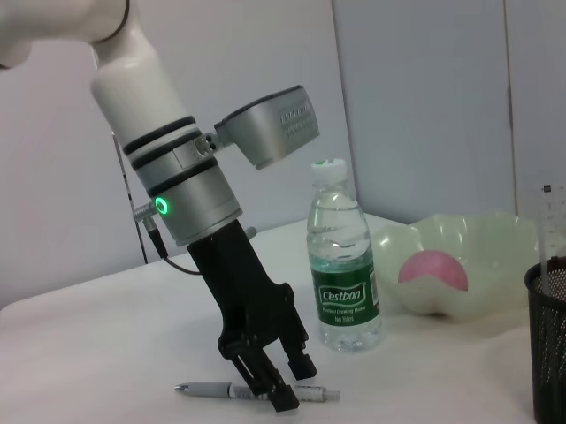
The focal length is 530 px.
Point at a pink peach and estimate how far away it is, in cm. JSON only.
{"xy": [433, 270], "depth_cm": 52.3}
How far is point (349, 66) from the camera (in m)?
0.924
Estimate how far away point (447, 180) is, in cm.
76.6
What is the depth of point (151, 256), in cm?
90.2
